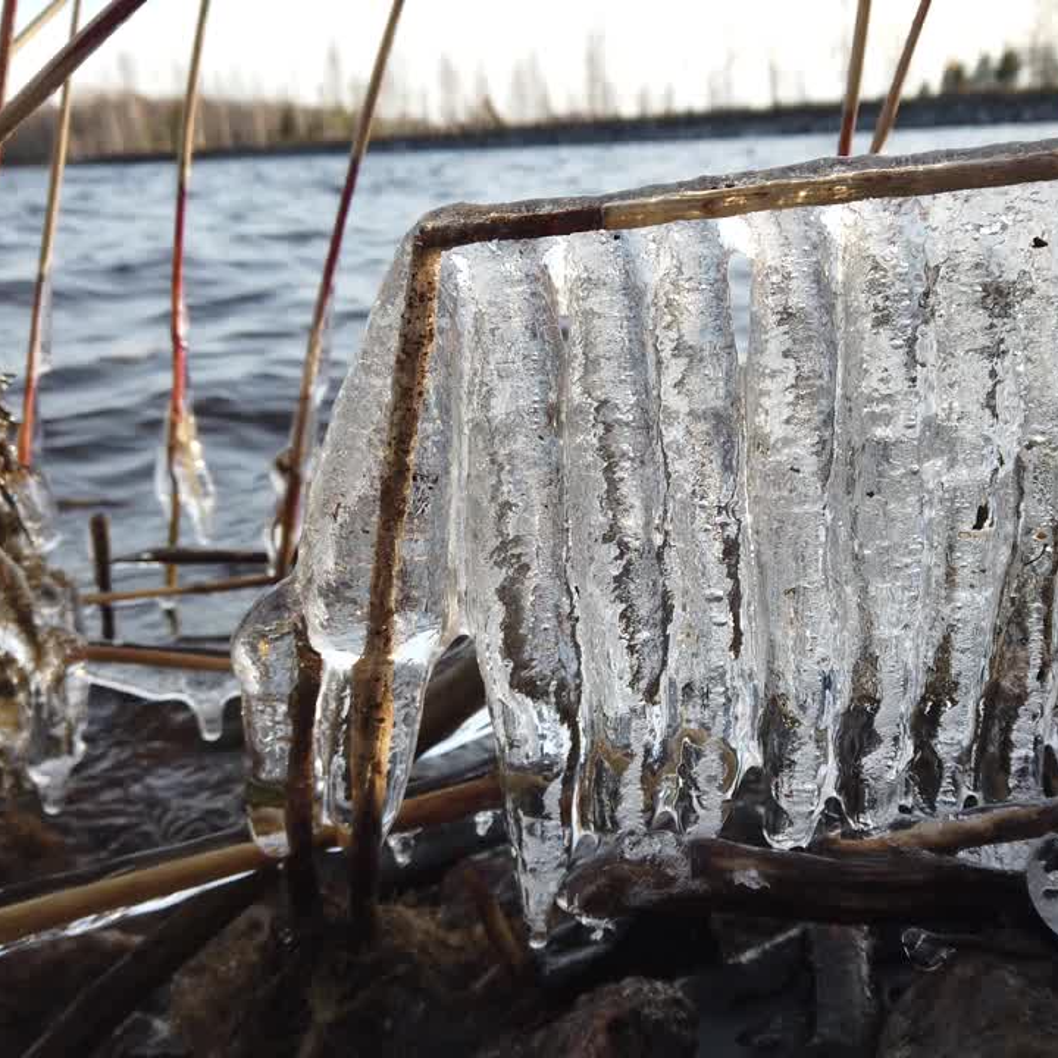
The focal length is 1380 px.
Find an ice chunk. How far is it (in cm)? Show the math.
Pixel: (523, 554)
Edge pixels: (500, 249), (540, 938)
Apparent size = √((540 − 500)² + (938 − 249)²) = 690 px
Physical size ≈ 17.4 cm
Distance from the camera = focal length × physical size / apparent size = 1380 × 17.4 / 690 = 34.8 cm
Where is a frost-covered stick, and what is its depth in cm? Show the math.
Pixel: (382, 582)
Edge pixels: (359, 922), (422, 249)
Apparent size = √((422 − 359)² + (922 − 249)²) = 676 px
Physical size ≈ 16.9 cm
Distance from the camera = focal length × physical size / apparent size = 1380 × 16.9 / 676 = 34.5 cm
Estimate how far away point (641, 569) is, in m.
0.353
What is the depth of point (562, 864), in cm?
38.3
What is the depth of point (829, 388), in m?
0.340
